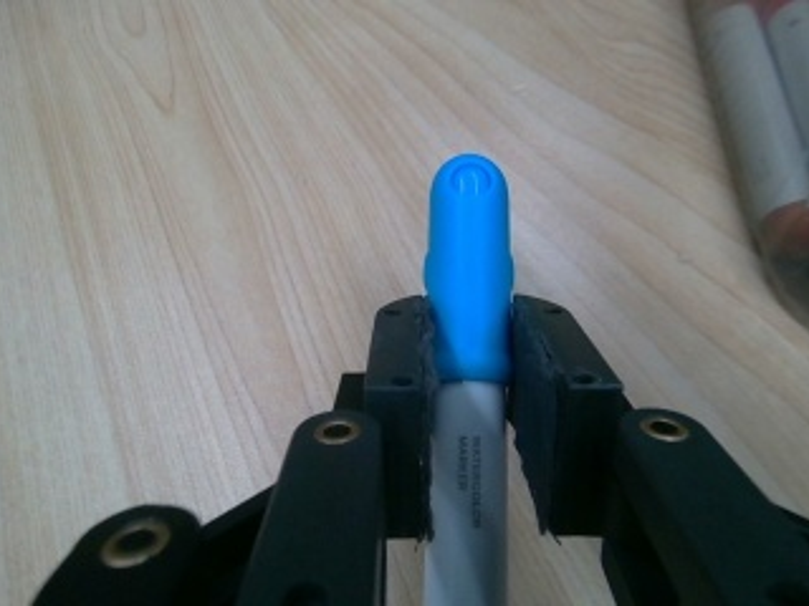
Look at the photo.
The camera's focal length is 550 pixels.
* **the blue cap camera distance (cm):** 10
